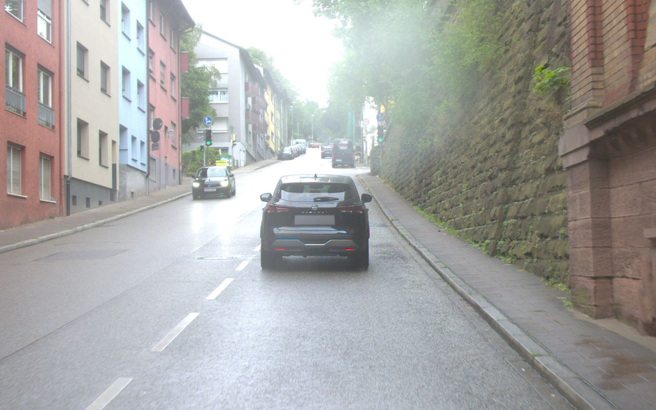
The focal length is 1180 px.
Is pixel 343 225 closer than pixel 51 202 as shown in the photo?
Yes

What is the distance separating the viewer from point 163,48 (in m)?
59.4

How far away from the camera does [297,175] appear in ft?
61.8

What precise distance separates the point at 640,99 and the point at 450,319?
391cm

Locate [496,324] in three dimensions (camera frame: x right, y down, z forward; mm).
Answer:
(1864, 1310, 12996)

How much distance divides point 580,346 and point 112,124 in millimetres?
36266

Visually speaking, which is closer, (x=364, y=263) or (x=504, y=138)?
(x=364, y=263)

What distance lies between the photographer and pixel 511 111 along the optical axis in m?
23.7

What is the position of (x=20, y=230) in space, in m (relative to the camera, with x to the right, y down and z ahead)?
(-8.38, 0.69, 32.09)

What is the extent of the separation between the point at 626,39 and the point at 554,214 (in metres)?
5.70

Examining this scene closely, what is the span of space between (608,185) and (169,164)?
49868mm

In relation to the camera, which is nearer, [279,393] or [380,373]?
[279,393]

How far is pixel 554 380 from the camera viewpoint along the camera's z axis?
30.2 ft

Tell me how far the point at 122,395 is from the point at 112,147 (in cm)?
3858

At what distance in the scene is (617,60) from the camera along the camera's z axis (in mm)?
11938

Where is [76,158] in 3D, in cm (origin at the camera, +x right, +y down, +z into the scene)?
(-839, -155, 3928)

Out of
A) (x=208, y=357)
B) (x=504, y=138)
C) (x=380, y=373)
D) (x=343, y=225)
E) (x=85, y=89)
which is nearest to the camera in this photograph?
(x=380, y=373)

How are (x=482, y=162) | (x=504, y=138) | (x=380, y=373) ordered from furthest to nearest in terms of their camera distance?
(x=482, y=162)
(x=504, y=138)
(x=380, y=373)

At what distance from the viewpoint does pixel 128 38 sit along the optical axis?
48947 mm

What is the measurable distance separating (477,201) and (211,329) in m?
15.0

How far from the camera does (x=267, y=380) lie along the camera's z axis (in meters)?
9.32

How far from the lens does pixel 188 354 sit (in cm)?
1107

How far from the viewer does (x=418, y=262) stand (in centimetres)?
2211
